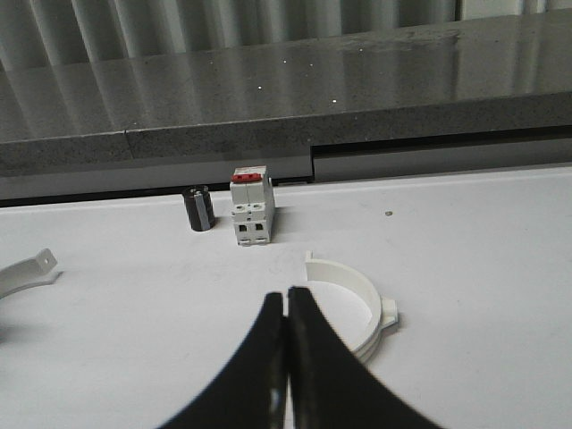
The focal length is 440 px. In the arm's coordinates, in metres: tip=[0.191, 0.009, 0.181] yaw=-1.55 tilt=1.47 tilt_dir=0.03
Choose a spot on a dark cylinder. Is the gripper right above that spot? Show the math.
Dark cylinder: pixel (195, 196)
Where the gripper would land: below the image
Offset right in the image ≈ -0.119 m
Offset up in the image ≈ 0.348 m
Image right, in the arm's axes = (cos(yaw), sin(yaw)) = (cos(-1.55), sin(-1.55)) = (0.021, -1.000)
Image up, in the arm's axes = (-sin(yaw), cos(yaw)) = (1.000, 0.021)
Move = offset right × image right + offset up × image up = -0.119 × (0.021, -1.000) + 0.348 × (1.000, 0.021) = (0.346, 0.126) m
Target = tip + move = (0.191, 0.009) + (0.346, 0.126) = (0.537, 0.135) m
Length of the move = √(0.346² + 0.126²) = 0.368 m
Lined up (within 0.02 m)? 0.368 ≥ 0.02, so no
